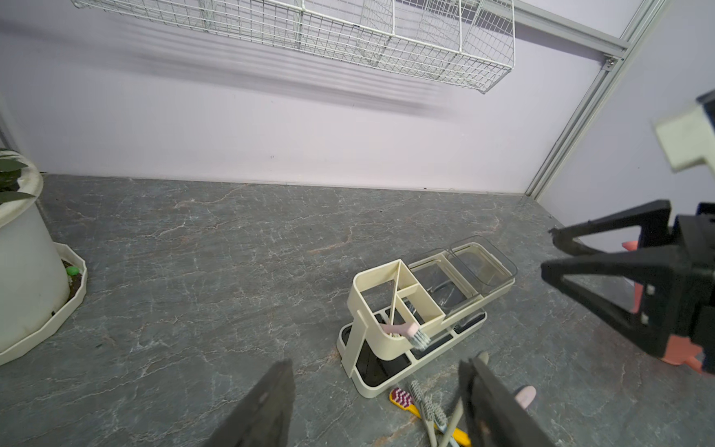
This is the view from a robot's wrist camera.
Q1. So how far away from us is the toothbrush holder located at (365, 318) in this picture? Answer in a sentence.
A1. The camera is 0.274 metres from the toothbrush holder located at (365, 318).

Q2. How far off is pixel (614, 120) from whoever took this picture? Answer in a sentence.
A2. It's about 0.655 metres away.

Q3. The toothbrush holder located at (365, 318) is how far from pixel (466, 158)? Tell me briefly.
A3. 0.587 metres or so.

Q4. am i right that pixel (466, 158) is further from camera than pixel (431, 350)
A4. Yes

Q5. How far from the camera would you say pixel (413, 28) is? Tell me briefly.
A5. Approximately 0.508 metres.

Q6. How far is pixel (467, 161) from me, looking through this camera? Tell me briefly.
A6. Estimated at 0.728 metres.

